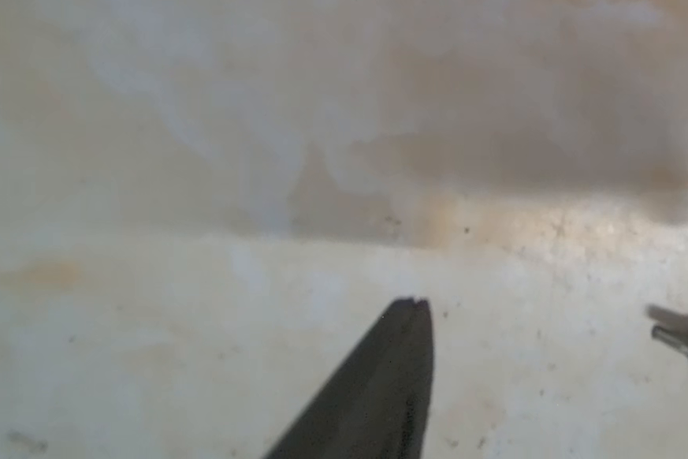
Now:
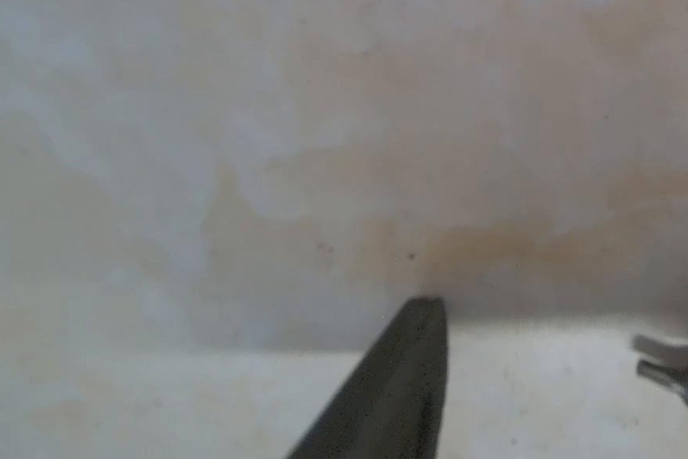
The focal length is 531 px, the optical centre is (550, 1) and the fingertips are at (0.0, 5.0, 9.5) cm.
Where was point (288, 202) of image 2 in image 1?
[365, 179]
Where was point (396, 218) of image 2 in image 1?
[457, 197]
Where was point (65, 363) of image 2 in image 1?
[156, 309]
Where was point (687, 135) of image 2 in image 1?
out of view
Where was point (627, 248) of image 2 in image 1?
[649, 229]
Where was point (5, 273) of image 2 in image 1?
[114, 230]
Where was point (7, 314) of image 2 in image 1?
[112, 266]
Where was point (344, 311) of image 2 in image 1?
[406, 275]
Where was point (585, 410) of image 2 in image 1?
[604, 366]
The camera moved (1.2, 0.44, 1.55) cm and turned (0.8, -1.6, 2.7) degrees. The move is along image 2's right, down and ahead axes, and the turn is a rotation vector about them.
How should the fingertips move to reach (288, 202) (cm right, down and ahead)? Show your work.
Same point in image 1: (365, 179)
Lens distortion: small
Corrected for the turn = (365, 179) rotated by (-0.8, 1.6, -2.7) degrees = (389, 194)
Disparity in x = 389 − 288 = 101 px
Pixels from centre = 389 − 550 = -161 px
Depth = (focal length × move right − pixels from centre × move ahead) ÷ disparity = (531 × 1.2 − (-161) × 1.55) ÷ 101 = (637.2 − (-249.55)) ÷ 101 = 886.75 ÷ 101 = 8.8 cm
Right of the camera ≈ -4.4 cm
Down from the camera ≈ 3.1 cm
Offset = (right, down, depth) − fingertips = (-4.4, 3.1, 8.8) − (0.0, 5.0, 9.5) = (-4.4, -1.9, -0.7) cm
Would the fingertips close on that exact spot? no
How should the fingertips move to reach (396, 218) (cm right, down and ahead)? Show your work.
Same point in image 1: (457, 197)
Lens distortion: small
Corrected for the turn = (457, 197) rotated by (-0.8, 1.6, -2.7) degrees = (481, 208)
Disparity in x = 481 − 396 = 85 px
Pixels from centre = 481 − 550 = -69 px
Depth = (focal length × move right − pixels from centre × move ahead) ÷ disparity = (531 × 1.2 − (-69) × 1.55) ÷ 85 = (637.2 − (-106.95)) ÷ 85 = 744.15 ÷ 85 = 8.8 cm
Right of the camera ≈ -2.5 cm
Down from the camera ≈ 3.3 cm
Offset = (right, down, depth) − fingertips = (-2.5, 3.3, 8.8) − (0.0, 5.0, 9.5) = (-2.5, -1.7, -0.7) cm
Would the fingertips close on that exact spot? no
